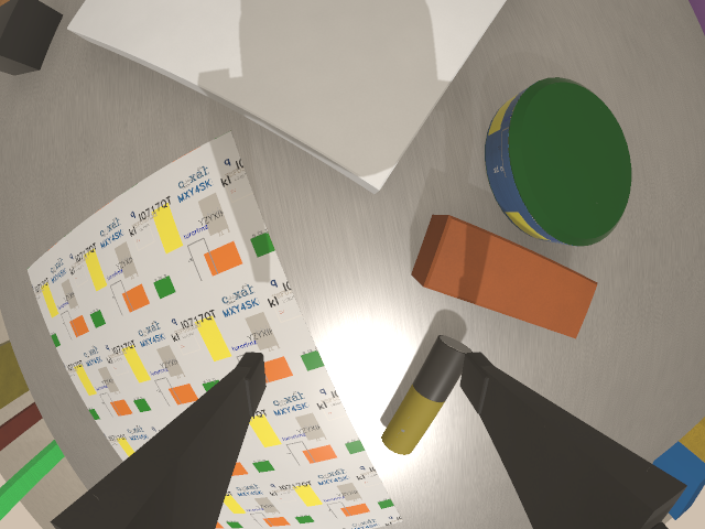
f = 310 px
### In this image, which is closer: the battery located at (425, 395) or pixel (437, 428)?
The battery located at (425, 395).

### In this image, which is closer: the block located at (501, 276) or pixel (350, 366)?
The block located at (501, 276).

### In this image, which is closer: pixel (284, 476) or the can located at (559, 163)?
The can located at (559, 163).

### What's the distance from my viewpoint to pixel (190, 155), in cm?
Approximately 14.6 cm.

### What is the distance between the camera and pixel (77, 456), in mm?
Approximately 184 mm.

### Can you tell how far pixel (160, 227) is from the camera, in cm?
Approximately 15.2 cm.

